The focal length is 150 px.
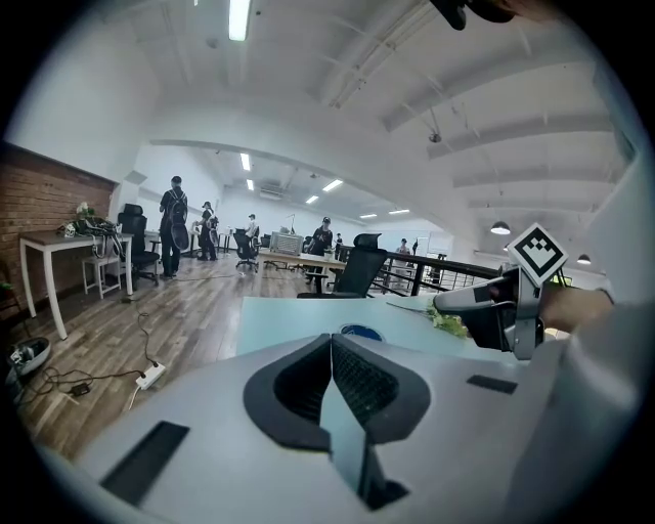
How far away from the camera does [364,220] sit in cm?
520.5

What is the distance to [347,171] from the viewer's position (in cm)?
235.5

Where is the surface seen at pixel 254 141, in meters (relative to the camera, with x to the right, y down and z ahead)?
(-1.042, -1.667, 1.728)

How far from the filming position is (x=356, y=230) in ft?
17.068

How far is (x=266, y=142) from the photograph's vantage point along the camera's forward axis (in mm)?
1795

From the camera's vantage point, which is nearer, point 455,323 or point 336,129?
point 455,323

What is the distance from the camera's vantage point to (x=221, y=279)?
8.419ft

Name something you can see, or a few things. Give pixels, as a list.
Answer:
- tape (359, 332)

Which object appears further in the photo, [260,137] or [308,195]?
[308,195]

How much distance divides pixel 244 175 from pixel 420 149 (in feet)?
17.978

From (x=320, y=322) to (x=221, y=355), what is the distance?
1.142 m

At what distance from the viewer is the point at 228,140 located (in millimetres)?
1585

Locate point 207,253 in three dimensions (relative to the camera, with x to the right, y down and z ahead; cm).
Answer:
(-347.3, -20.5, 376.0)

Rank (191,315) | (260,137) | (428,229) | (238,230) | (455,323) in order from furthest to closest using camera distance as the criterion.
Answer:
(428,229) > (238,230) > (260,137) > (191,315) > (455,323)

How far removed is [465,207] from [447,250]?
1.920 metres

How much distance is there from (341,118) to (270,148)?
55.54 inches

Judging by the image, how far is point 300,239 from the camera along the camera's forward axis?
197.7 centimetres

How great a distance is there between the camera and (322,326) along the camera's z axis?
351 millimetres
